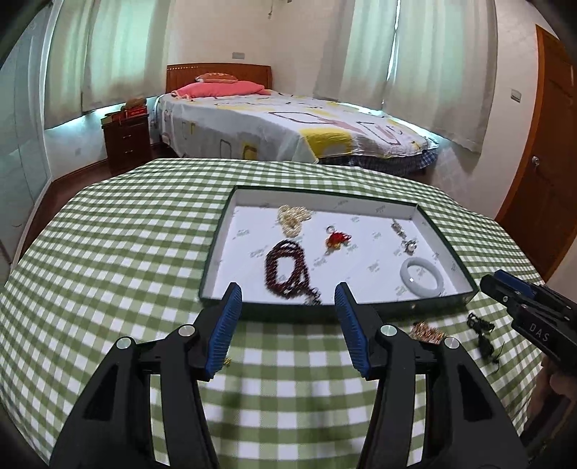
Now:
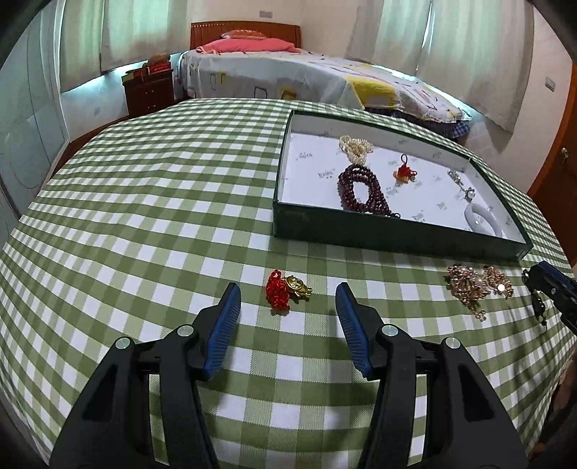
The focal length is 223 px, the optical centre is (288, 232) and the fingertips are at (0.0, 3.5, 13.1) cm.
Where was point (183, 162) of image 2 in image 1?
[144, 240]
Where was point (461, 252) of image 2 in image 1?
[387, 314]
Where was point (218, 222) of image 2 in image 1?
[166, 303]
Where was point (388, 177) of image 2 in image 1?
[319, 247]
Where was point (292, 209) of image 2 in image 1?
[215, 299]
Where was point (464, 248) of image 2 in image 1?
[389, 311]
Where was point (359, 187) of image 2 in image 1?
[285, 263]
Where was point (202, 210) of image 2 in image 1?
[155, 291]
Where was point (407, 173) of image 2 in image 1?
[340, 239]
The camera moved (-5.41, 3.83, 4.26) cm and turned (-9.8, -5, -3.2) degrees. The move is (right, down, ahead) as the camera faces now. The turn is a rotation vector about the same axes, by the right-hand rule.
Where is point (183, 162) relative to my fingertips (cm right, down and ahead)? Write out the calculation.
In image 1: (144, 240)
Lens distortion: too large to triangulate
Depth by eye ≈ 23.0 cm
Right of the camera ≈ -12.3 cm
Down from the camera ≈ -8.2 cm
Offset = (right, down, depth) - fingertips = (-12.3, -8.2, 23.0) - (0.0, 3.5, 13.1) = (-12.3, -11.7, 9.9) cm
Between the fingers? no
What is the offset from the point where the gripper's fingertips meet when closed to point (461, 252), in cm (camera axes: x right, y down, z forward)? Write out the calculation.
In image 1: (387, 314)
Lens distortion: too large to triangulate
Depth by eye ≈ 16.4 cm
Right of the camera ≈ 16.4 cm
Down from the camera ≈ 1.9 cm
Offset = (right, down, depth) - fingertips = (16.4, 1.9, 16.4) - (0.0, 3.5, 13.1) = (16.4, -1.6, 3.3) cm
Between the fingers? no
